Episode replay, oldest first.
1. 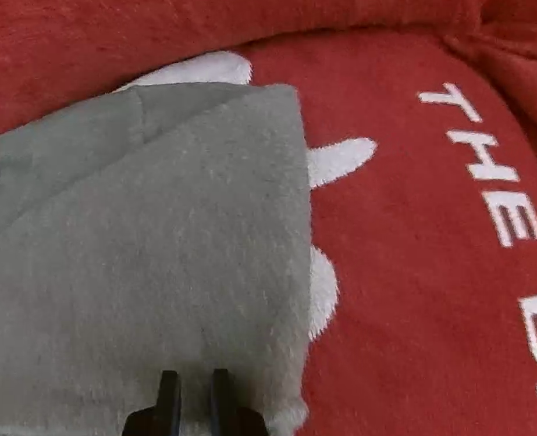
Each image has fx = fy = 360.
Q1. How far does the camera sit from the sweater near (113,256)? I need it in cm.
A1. That's 15.6 cm.

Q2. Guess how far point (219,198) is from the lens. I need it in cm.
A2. Its depth is about 15.4 cm.

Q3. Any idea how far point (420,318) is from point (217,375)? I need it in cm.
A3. They're about 8.6 cm apart.

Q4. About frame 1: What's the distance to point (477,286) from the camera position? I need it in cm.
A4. 13.8 cm or so.

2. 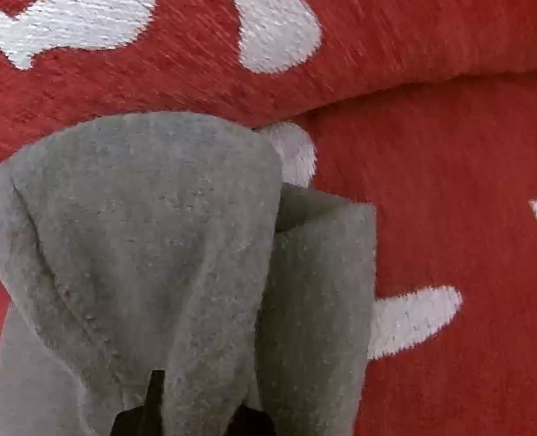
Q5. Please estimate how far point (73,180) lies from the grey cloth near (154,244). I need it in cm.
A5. About 4.3 cm, straight-line.

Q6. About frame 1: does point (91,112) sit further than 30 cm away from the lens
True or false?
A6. False.

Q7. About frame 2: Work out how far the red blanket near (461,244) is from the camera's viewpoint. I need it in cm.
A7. 12.1 cm.

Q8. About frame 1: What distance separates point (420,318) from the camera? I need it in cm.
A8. Somewhere near 13.5 cm.

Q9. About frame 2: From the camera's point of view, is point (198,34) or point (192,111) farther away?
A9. My answer is point (192,111).

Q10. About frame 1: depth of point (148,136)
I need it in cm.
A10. 18.8 cm from the camera.

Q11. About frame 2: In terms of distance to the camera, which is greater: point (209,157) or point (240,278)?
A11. Point (209,157) lies farther out.

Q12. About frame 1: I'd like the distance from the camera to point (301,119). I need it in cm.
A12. Depth: 18.5 cm.

